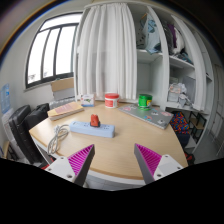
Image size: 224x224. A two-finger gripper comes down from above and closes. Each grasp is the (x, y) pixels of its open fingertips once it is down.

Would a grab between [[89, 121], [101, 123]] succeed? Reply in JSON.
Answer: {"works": true}

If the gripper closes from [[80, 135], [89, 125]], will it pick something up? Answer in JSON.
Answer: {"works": true}

